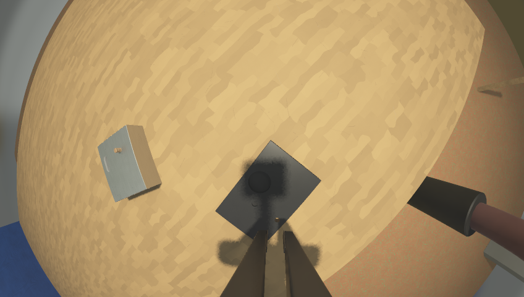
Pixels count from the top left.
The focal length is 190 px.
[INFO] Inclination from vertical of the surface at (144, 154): 0 degrees
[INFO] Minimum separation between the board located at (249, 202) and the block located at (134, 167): 8.6 centimeters
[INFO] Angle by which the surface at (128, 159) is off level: 0 degrees
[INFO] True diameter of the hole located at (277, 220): 0.6 centimeters
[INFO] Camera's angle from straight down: 6 degrees
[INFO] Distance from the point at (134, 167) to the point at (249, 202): 15.0 centimeters
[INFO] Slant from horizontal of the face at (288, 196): 0 degrees
